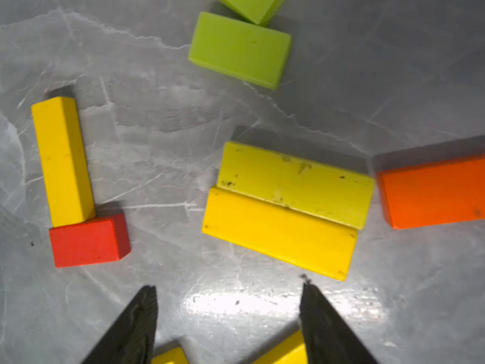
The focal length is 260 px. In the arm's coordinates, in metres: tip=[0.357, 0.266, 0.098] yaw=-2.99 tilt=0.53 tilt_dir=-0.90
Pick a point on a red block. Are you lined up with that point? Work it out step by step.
Red block: pixel (88, 241)
Where the gripper would land: (250, 237)
Error right in the image: about -0.121 m
Error up in the image: about -0.014 m
Image right, in the arm's axes = (cos(yaw), sin(yaw)) = (cos(-2.99), sin(-2.99)) = (-0.989, -0.151)
Image up, in the arm's axes = (-sin(yaw), cos(yaw)) = (0.151, -0.989)
Move = error right * image right + error up * image up = -0.121 * (-0.989, -0.151) + (-0.014) * (0.151, -0.989) = (0.118, 0.032) m
Target = tip + move = (0.357, 0.266) + (0.118, 0.032) = (0.475, 0.298) m
Distance to move = sqrt(0.118^2 + 0.032^2) = 0.122 m
Lined up (within 0.02 m)? 0.122 >= 0.02, so no
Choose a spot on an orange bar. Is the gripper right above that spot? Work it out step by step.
Orange bar: pixel (484, 185)
Where the gripper would land: (250, 237)
Error right in the image: about 0.119 m
Error up in the image: about 0.034 m
Image right, in the arm's axes = (cos(yaw), sin(yaw)) = (cos(-2.99), sin(-2.99)) = (-0.989, -0.151)
Image up, in the arm's axes = (-sin(yaw), cos(yaw)) = (0.151, -0.989)
Move = error right * image right + error up * image up = 0.119 * (-0.989, -0.151) + 0.034 * (0.151, -0.989) = (-0.113, -0.052) m
Target = tip + move = (0.357, 0.266) + (-0.113, -0.052) = (0.244, 0.214) m
Distance to move = sqrt((-0.113)^2 + (-0.052)^2) = 0.124 m
Lined up (within 0.02 m)? 0.124 >= 0.02, so no
